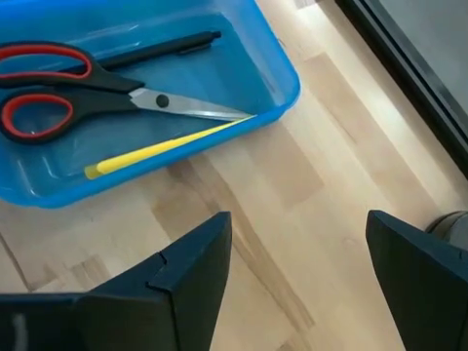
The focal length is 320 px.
Q1. Say left or right: where is the gripper relative to the yellow pencil at (162, 147) in the picture?
A1. right

Q2. To bring the black pen at (167, 48) to the red-handled scissors at (55, 93), should the robot move it toward the left or the right side of the image?
A2. left

Q3. When the yellow pencil at (162, 147) is moved to the red-handled scissors at (55, 93), is the motion up or down in the image?
A3. up

Q4. In the image, is the yellow pencil at (162, 147) up or down from the black pen at (167, 48)?
A4. down

